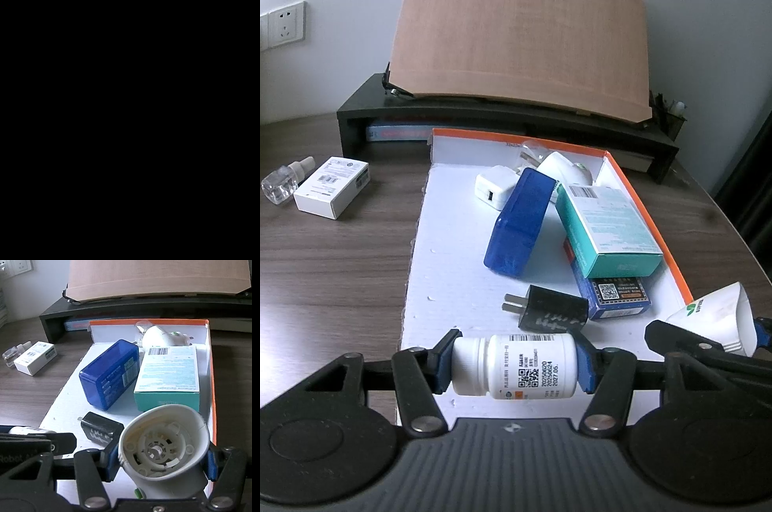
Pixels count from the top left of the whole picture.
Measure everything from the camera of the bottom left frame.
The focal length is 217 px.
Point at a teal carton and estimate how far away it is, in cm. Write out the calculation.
Position in the image: (167, 379)
Edges: (137, 378), (199, 378)
Apparent span = 199 - 137 = 62 px
Real span ≈ 6.9 cm
Distance from the camera = focal length × real span / apparent span = 217 × 6.9 / 62 = 24.2 cm
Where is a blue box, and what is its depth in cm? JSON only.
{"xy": [109, 377], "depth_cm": 26.2}
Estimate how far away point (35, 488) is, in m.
0.058
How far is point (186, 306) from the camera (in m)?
0.368
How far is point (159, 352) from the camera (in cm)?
28.5
